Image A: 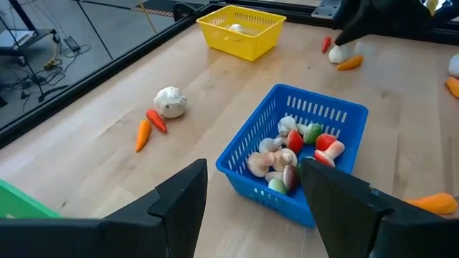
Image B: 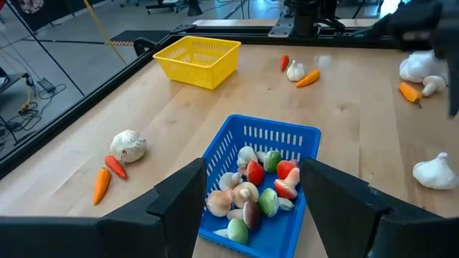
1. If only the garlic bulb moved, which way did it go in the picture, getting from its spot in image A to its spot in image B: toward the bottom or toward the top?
toward the bottom
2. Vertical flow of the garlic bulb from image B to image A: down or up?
up
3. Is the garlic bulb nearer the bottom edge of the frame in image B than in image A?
yes
